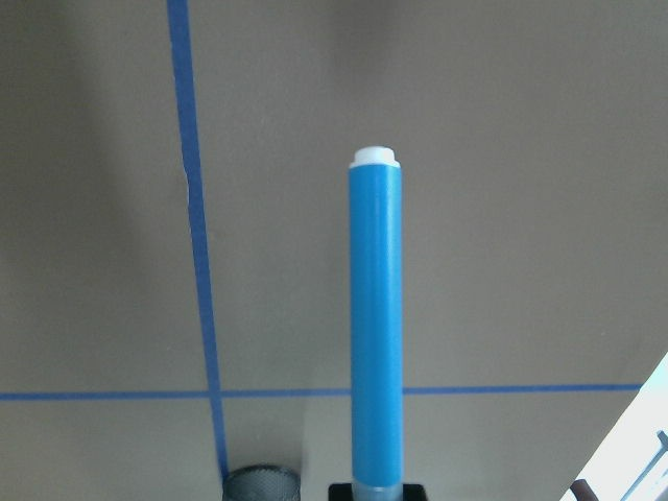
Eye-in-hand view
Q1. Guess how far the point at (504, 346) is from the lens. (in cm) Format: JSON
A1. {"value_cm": 41.8}

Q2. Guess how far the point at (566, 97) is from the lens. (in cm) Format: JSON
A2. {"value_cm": 28.5}

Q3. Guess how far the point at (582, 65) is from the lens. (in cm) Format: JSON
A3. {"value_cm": 27.4}

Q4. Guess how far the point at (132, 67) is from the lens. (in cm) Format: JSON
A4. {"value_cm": 25.5}

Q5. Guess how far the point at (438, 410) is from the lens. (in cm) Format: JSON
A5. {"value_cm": 46.9}

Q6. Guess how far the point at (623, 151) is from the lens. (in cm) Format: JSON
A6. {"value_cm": 31.0}

